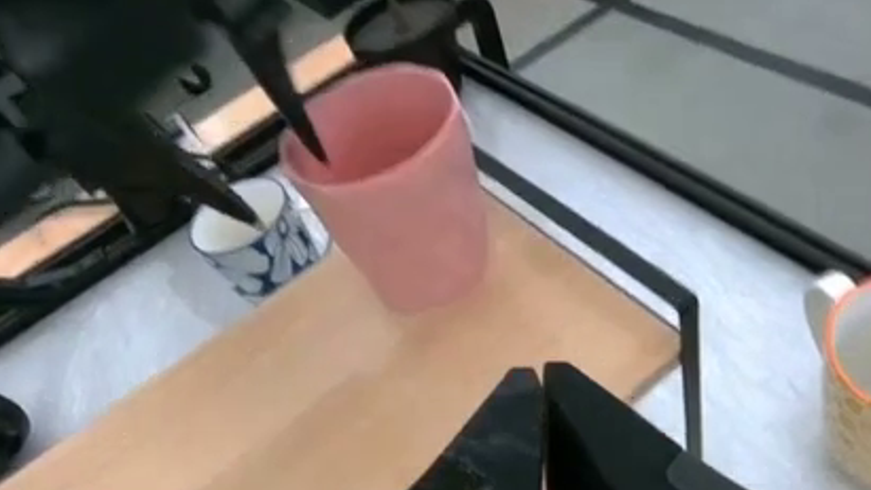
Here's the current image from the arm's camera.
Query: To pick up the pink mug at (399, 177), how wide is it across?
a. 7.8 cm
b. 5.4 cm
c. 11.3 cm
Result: a
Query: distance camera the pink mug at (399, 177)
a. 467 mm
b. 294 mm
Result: b
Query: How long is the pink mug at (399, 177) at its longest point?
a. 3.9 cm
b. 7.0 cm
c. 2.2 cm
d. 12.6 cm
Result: d
